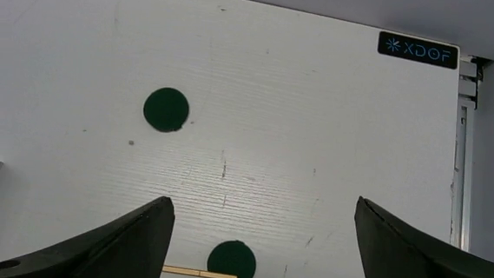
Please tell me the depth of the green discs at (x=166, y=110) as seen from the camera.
Approx. 40.4 centimetres.
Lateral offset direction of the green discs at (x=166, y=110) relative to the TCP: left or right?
Left.
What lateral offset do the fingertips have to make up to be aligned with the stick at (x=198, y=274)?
Left by 7.9 centimetres.
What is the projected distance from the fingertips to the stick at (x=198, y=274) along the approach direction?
Approx. 6.0 centimetres.
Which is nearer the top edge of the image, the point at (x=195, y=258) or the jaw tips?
The jaw tips.
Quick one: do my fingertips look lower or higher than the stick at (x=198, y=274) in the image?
Higher.
